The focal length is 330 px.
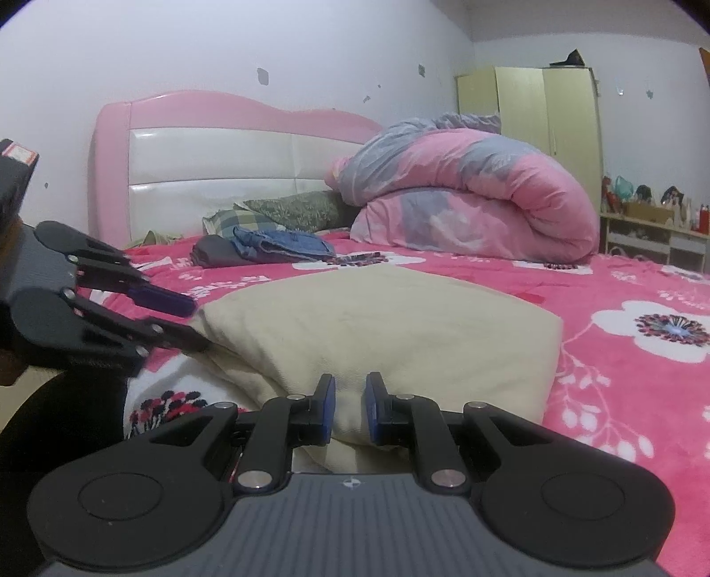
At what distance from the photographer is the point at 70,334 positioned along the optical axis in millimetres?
119

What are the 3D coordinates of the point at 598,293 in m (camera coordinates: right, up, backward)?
(0.403, 0.019, -0.433)

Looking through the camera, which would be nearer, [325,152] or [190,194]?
[190,194]

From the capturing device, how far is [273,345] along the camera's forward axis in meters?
0.165

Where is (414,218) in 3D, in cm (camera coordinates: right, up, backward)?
(16.3, 22.4, -83.1)

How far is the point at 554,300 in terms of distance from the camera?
1.354ft

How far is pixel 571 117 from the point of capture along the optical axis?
1.522 meters

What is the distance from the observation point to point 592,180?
5.091ft

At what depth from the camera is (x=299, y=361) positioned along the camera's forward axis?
0.516ft

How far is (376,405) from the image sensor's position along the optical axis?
0.328 feet

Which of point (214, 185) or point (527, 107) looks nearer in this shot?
point (214, 185)

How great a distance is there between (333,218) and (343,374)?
3.154 feet

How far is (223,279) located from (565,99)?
7.459ft

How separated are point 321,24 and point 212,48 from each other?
0.621m

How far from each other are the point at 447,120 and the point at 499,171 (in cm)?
49.8

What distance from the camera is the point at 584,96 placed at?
140.2 cm

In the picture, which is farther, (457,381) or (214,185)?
(214,185)

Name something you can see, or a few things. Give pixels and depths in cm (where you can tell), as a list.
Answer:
- pink headboard (213, 147): 98.4 cm
- yellow wardrobe (546, 111): 162.0 cm
- cluttered shelf (655, 225)
